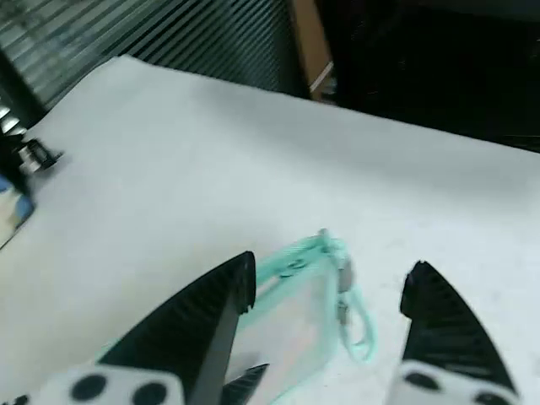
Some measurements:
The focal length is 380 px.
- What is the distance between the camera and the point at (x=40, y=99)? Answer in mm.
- 669 millimetres
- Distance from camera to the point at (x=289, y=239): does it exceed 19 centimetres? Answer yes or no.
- yes
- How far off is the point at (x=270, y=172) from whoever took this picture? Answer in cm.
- 48.5 centimetres
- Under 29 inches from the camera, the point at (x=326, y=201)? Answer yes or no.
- yes
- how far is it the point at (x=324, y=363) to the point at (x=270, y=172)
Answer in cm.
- 23.6 centimetres
